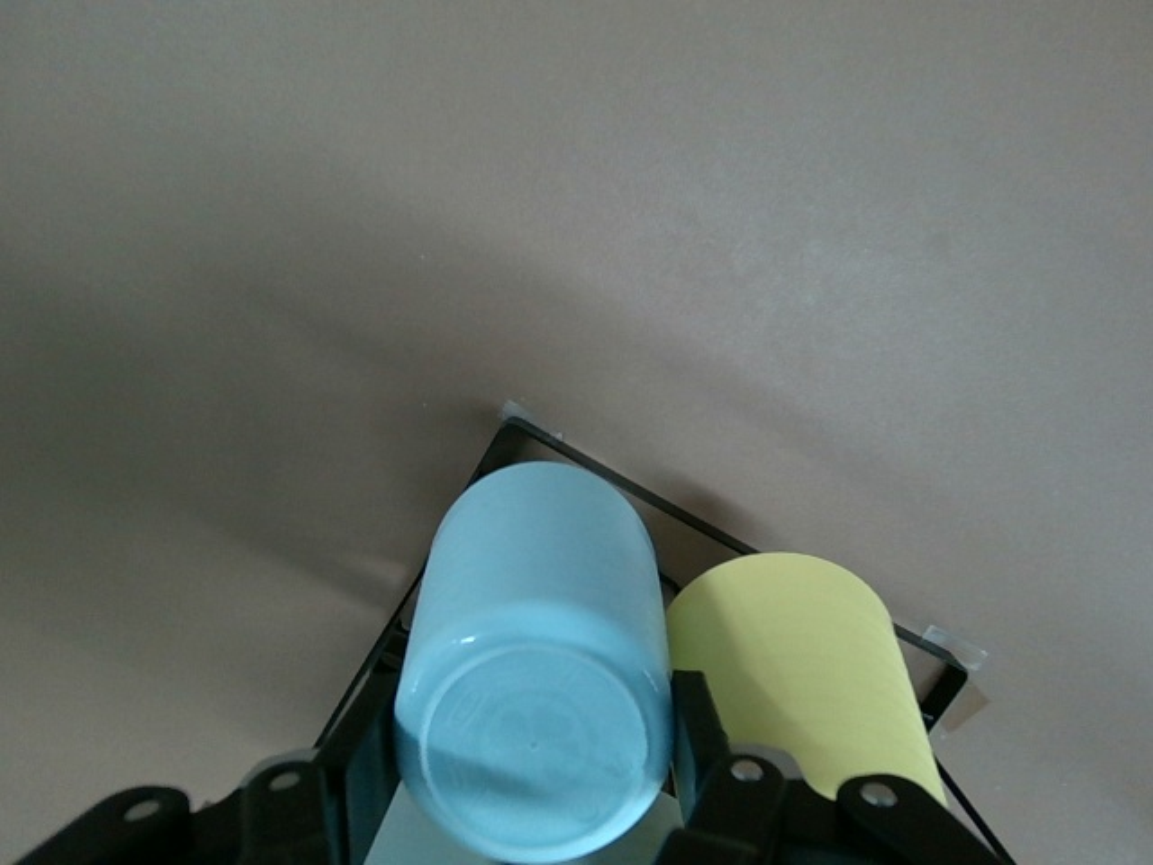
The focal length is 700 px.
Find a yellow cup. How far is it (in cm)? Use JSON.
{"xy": [789, 638], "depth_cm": 19.2}
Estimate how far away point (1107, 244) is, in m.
0.270
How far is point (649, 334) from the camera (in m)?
0.280
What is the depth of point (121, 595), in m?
0.307
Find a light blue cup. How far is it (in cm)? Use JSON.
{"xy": [534, 707], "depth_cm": 13.5}
